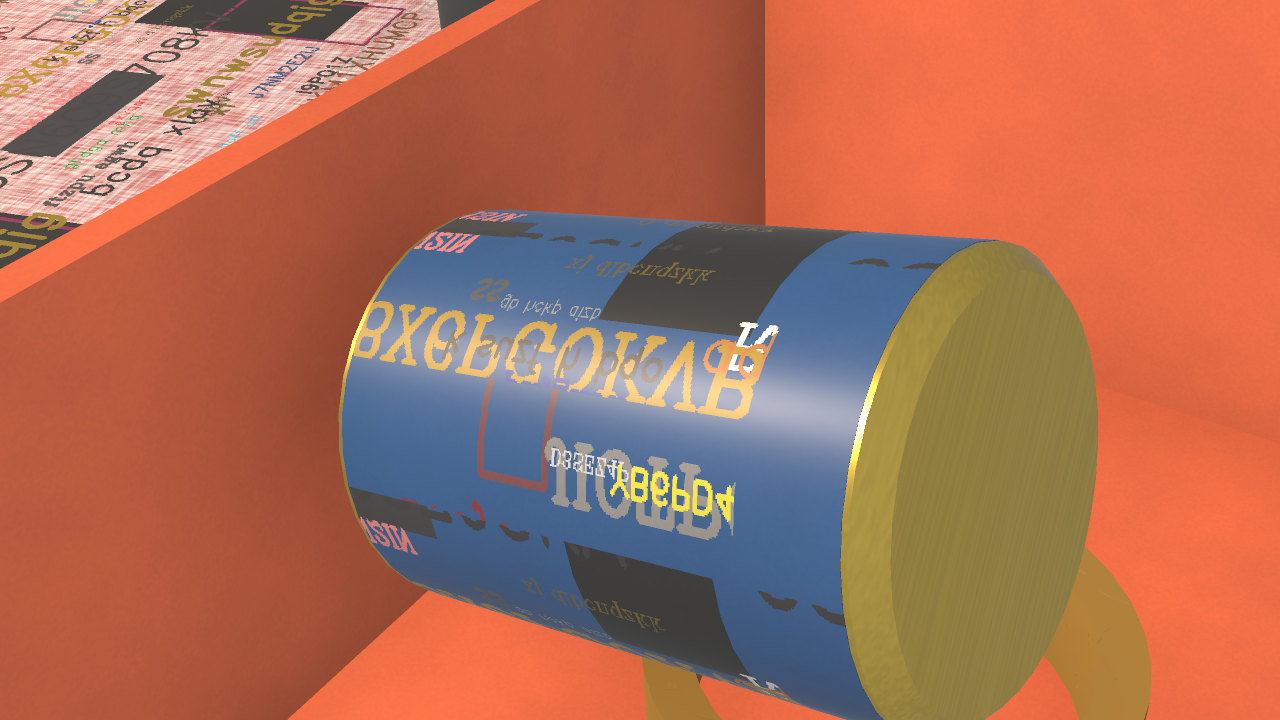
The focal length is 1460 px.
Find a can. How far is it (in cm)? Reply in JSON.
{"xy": [735, 448], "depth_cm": 19.8}
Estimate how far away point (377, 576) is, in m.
0.308
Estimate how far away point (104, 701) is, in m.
0.253
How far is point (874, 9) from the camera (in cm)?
35.5
